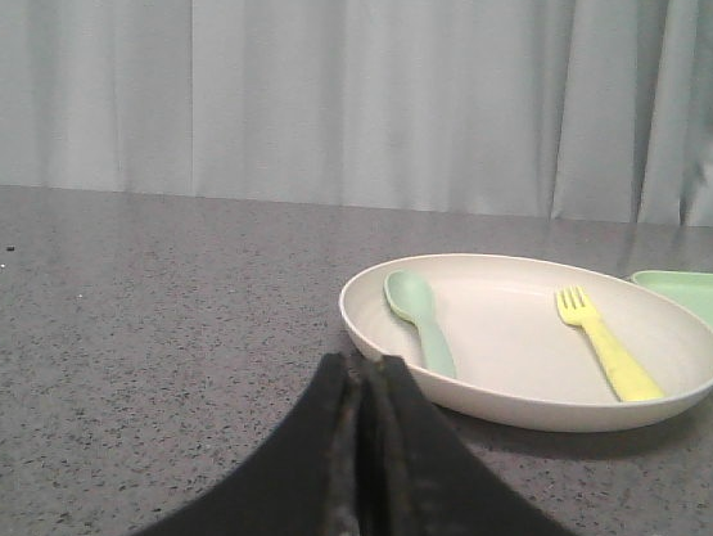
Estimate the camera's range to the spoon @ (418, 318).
About 16.1 inches.
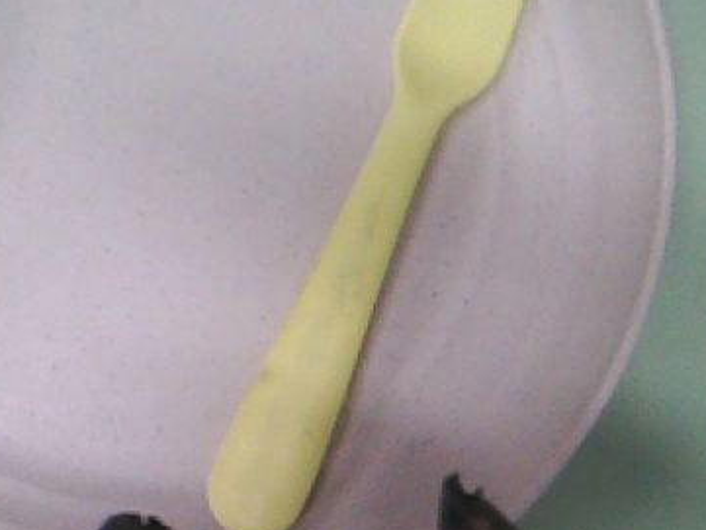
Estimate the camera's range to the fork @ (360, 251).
About 8.6 inches.
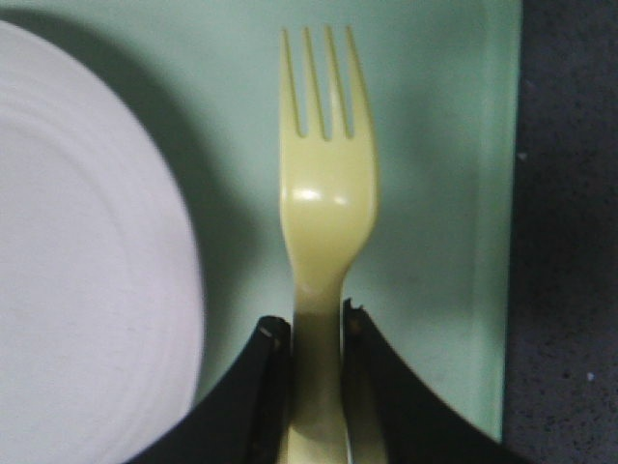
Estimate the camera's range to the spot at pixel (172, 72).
About 7.5 inches.
